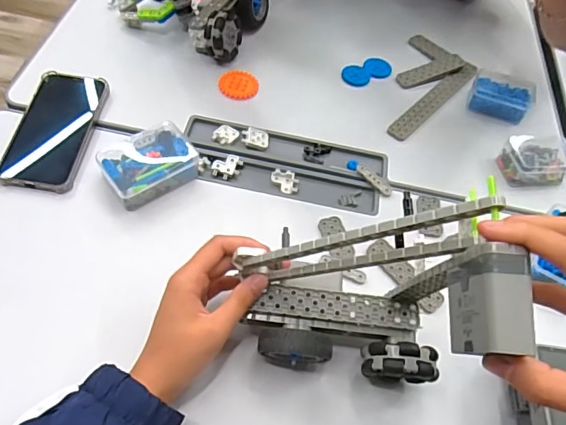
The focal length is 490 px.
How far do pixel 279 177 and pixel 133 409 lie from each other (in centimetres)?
29.3

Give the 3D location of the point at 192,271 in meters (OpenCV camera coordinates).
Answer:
(-0.072, 0.047, 0.381)

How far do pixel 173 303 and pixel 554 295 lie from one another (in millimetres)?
262

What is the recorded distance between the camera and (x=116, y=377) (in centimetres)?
35.9

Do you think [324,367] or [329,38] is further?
[329,38]

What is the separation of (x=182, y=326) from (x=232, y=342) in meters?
0.081

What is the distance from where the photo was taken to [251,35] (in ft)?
2.231

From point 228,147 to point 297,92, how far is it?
0.134 metres

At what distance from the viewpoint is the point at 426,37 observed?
0.732m

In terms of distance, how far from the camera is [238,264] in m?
0.398

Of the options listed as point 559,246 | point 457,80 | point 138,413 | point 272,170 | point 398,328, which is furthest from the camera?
point 457,80

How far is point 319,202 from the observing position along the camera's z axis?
54.4 centimetres

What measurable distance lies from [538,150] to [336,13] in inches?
13.68

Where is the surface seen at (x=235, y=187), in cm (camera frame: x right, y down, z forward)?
(-5.4, -2.8, 54.1)

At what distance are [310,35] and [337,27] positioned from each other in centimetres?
5.0

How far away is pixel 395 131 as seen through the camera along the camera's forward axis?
61.3 centimetres

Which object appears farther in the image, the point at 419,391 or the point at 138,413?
the point at 419,391

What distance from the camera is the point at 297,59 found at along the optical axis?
66.8 centimetres

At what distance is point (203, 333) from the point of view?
372mm

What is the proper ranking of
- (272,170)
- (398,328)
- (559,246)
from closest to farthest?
1. (559,246)
2. (398,328)
3. (272,170)

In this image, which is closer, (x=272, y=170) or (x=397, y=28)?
(x=272, y=170)

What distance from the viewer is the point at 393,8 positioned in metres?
0.777

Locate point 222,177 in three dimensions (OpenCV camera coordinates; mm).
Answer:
(-68, -40, 544)
